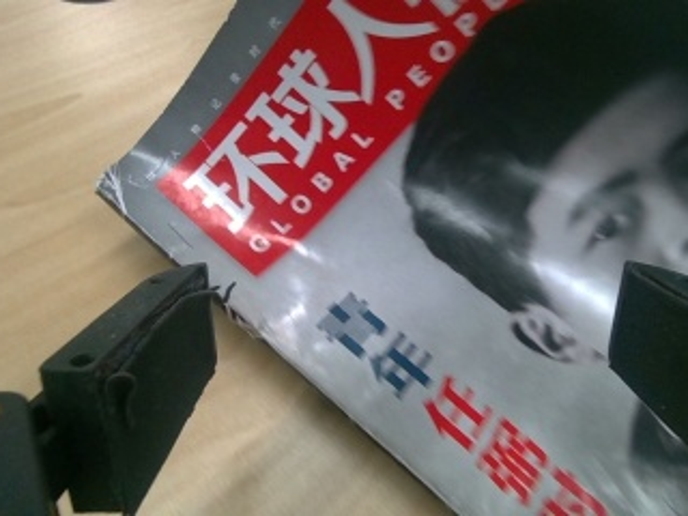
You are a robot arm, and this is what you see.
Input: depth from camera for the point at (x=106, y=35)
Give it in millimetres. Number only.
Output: 267
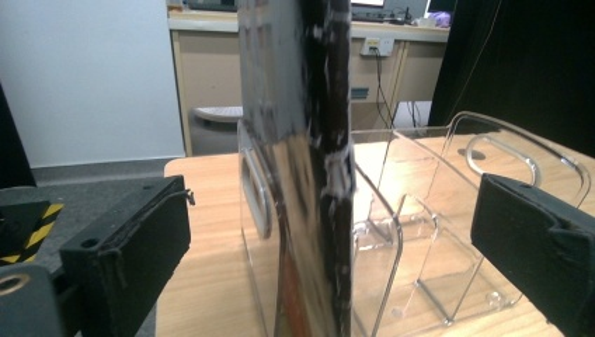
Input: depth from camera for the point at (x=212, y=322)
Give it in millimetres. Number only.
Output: 251
